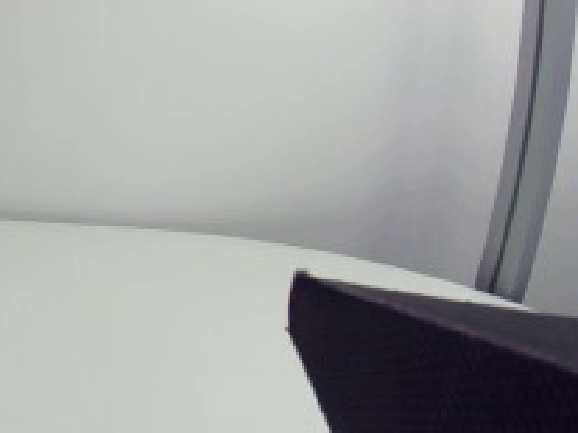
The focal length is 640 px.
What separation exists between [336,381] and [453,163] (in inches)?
36.40

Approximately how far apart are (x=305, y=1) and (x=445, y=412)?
2.630 feet

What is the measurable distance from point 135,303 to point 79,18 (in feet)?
1.198

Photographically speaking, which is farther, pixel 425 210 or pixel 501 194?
pixel 425 210

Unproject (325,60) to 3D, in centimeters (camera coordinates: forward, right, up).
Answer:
(84.9, 5.4, 20.8)

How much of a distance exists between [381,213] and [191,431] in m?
0.601

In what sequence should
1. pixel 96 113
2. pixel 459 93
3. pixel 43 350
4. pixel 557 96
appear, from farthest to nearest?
pixel 459 93 → pixel 96 113 → pixel 557 96 → pixel 43 350

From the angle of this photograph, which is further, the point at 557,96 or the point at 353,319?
the point at 557,96

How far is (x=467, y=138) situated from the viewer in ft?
3.201

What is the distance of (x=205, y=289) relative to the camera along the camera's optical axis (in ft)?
2.128

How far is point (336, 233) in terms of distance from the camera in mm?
937

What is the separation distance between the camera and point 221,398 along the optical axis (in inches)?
17.93

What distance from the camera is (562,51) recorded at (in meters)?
0.678

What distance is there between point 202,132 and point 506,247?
1.372ft

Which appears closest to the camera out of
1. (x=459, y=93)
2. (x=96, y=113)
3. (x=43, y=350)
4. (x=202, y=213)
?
(x=43, y=350)

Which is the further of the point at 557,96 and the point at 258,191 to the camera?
the point at 258,191

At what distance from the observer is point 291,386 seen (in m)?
0.488

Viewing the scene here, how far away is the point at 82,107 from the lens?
749mm

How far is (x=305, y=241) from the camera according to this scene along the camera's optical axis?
0.923 meters

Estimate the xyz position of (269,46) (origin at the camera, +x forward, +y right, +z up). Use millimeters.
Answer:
(814, -21, 221)

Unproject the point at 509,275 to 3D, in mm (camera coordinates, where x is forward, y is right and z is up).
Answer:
(757, 277, -77)

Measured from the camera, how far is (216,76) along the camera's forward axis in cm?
80.0

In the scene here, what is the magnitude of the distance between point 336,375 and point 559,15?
0.690 m
